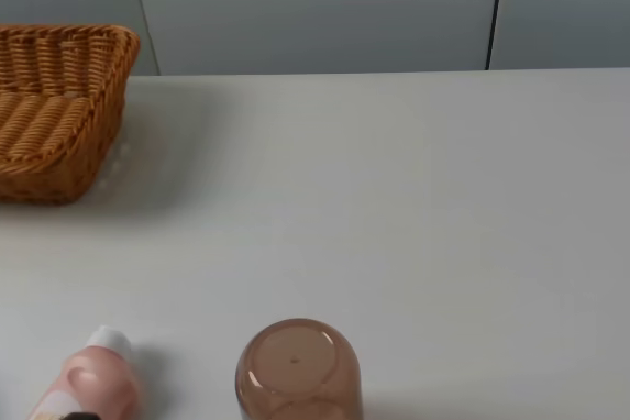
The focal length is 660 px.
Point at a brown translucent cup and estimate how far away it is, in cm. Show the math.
Location: (300, 409)
Edge pixels: (242, 417), (361, 407)
Size in pixels = √((361 - 242)² + (417 - 407)²) = 119 px
True size ≈ 6.0 cm
Depth = focal length · true size / size in pixels = 660 · 6.0 / 119 = 33.3 cm
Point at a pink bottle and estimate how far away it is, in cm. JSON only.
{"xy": [79, 398], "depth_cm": 37.6}
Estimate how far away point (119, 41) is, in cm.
58.7
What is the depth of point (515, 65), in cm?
76.7
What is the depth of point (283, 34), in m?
0.77
